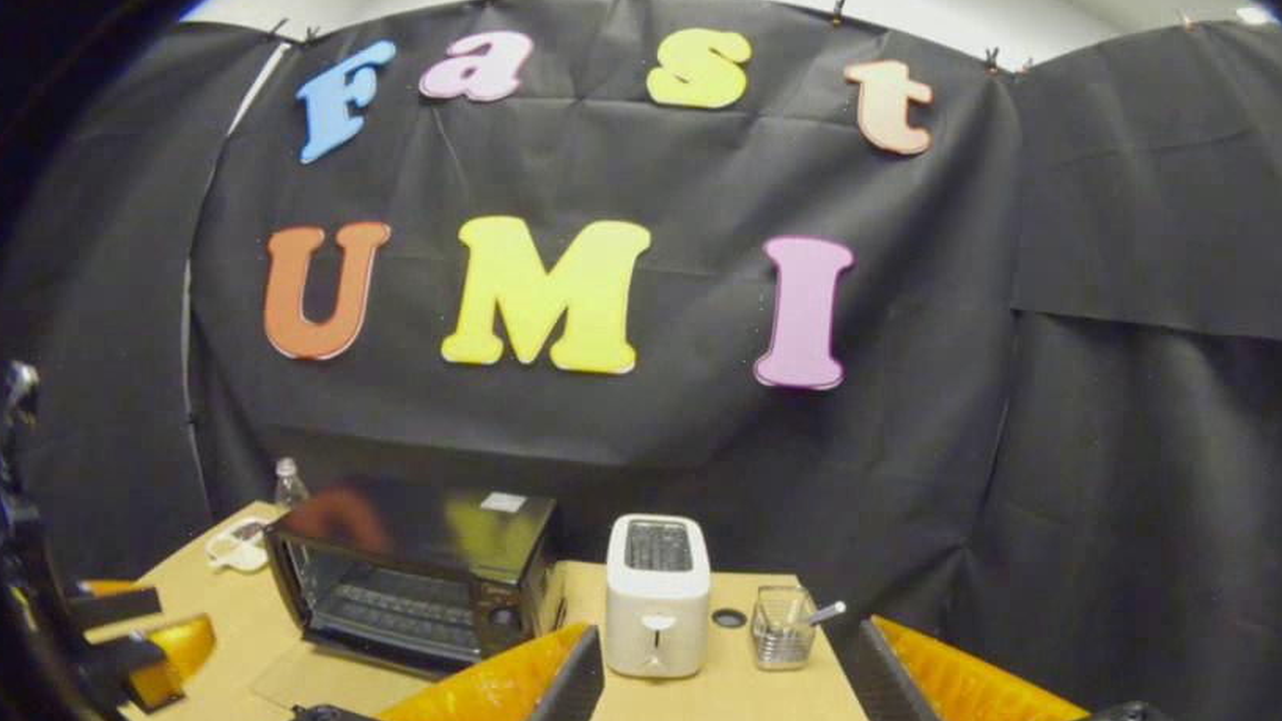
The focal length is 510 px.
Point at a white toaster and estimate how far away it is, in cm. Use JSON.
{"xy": [655, 614], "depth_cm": 52.8}
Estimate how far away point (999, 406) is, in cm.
86.3
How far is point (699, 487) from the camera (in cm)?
88.9
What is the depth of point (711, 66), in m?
0.732
